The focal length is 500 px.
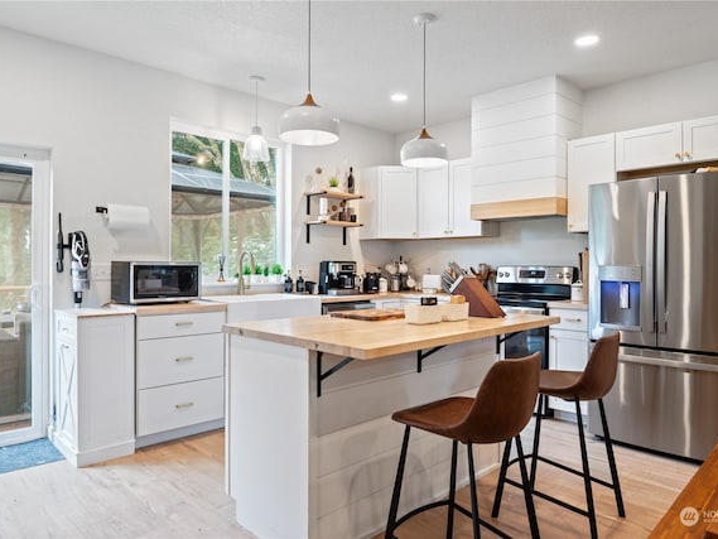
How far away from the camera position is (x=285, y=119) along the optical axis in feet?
8.02

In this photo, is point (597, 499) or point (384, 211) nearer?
point (597, 499)

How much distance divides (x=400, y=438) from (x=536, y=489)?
92 centimetres

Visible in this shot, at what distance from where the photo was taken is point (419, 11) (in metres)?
3.01

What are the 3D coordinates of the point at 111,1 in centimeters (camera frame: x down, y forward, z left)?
(-156, 294, 144)

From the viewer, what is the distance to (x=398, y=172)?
5.29 meters

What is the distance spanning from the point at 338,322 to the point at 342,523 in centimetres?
87

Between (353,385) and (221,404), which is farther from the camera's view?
(221,404)

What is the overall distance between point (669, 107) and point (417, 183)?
2.33 m

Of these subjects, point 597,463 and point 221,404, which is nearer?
point 597,463

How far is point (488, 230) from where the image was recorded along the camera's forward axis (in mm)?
4767

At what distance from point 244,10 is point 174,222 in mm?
1866

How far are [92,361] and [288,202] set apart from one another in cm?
237

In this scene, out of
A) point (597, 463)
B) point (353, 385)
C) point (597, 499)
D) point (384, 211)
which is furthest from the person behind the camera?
point (384, 211)

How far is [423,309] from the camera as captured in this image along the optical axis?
231 centimetres

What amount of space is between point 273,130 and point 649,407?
377cm

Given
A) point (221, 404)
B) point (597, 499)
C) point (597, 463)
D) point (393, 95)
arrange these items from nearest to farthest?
point (597, 499) → point (597, 463) → point (221, 404) → point (393, 95)

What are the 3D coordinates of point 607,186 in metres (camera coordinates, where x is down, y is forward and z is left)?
(-0.57, 3.39, -1.70)

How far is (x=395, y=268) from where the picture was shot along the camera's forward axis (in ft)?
18.7

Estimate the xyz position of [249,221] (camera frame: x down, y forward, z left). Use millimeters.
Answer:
(-452, 4735, 1032)

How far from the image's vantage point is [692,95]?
3752mm

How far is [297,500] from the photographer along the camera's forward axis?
6.55 ft

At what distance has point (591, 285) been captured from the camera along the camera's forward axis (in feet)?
11.4
